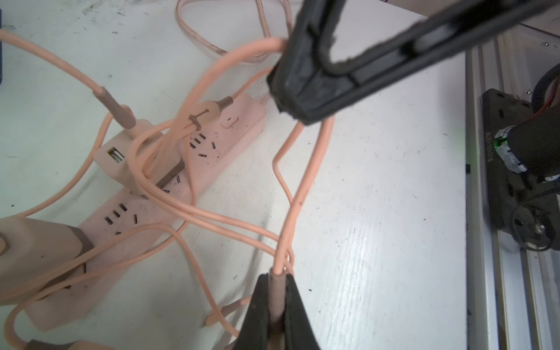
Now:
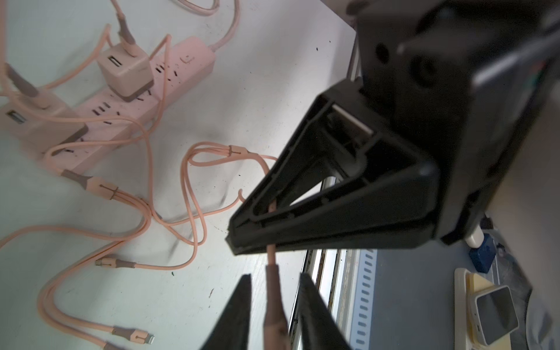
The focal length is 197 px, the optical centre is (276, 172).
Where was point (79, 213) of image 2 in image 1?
out of view
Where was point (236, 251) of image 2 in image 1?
moved
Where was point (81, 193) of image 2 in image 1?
[84, 341]
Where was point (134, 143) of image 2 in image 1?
[159, 251]
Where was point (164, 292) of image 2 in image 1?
out of view
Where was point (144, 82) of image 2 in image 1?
[170, 167]
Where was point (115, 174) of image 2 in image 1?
[130, 304]
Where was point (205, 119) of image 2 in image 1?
[255, 199]
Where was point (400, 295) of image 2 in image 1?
out of view
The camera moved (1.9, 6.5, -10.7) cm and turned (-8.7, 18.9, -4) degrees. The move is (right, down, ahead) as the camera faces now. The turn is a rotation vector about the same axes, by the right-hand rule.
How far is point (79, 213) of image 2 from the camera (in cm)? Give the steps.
In image 1: out of view, so can't triangulate
Depth ≈ 20.7 cm
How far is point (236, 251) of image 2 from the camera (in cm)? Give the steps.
In image 1: it moved, so can't triangulate
Depth ≈ 9.1 cm
